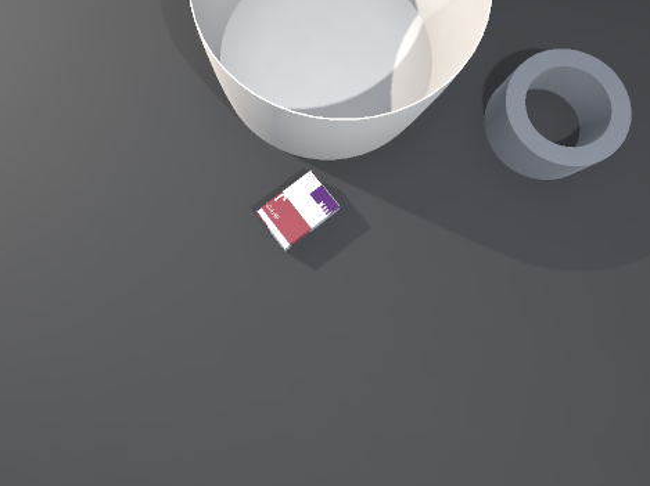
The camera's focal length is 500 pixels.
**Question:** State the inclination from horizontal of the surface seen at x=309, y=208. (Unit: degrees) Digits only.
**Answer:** 0

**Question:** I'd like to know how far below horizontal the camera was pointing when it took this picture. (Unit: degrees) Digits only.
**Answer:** 82

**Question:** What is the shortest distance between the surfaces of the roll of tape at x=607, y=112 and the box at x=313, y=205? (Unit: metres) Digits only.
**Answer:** 0.163

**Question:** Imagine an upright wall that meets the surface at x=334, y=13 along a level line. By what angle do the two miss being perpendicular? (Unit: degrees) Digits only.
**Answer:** 0

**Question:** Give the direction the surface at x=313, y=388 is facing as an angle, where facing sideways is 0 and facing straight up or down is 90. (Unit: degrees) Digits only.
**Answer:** 90

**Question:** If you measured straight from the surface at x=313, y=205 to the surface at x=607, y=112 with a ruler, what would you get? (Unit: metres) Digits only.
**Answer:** 0.275

